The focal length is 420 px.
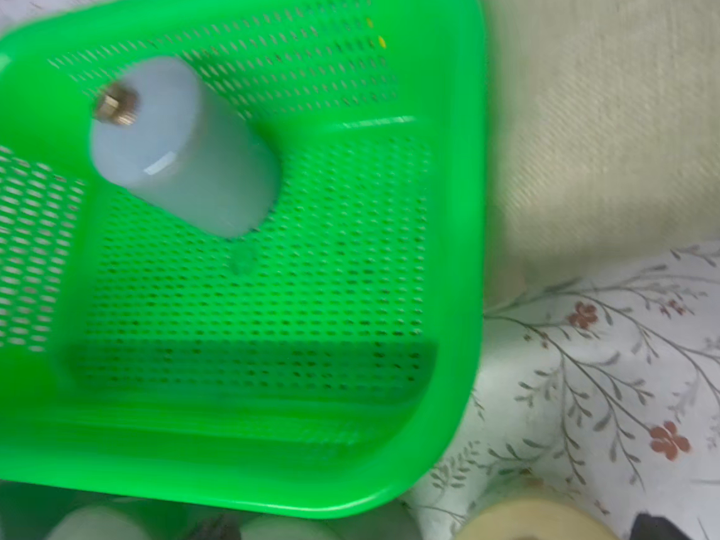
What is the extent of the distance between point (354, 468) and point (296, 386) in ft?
0.436

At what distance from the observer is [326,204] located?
32.9cm

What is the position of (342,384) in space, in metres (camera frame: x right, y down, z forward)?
(-0.009, 0.071, 0.281)

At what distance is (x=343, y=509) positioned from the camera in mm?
161

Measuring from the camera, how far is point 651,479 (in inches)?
7.62

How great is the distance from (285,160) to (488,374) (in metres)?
0.223

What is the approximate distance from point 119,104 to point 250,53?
85 millimetres

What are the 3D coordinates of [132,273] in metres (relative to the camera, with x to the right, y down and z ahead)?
(-0.179, 0.005, 0.382)

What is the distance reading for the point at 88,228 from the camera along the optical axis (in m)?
0.408

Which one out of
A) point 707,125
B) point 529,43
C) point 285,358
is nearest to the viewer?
point 707,125

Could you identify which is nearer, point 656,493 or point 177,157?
point 656,493

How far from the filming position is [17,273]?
368mm

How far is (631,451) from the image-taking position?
0.659ft

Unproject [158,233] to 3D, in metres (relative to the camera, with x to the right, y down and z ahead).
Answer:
(-0.160, -0.026, 0.385)

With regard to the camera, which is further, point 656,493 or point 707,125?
point 656,493

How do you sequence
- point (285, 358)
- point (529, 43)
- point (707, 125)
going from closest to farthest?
point (707, 125)
point (529, 43)
point (285, 358)

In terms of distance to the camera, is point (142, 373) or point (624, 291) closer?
point (624, 291)

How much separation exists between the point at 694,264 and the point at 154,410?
1.167 feet

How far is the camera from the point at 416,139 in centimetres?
31.4

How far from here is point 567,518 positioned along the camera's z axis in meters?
0.133

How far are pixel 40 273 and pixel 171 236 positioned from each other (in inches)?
3.93

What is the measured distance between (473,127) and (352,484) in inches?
5.90

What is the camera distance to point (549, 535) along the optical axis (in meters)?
0.133
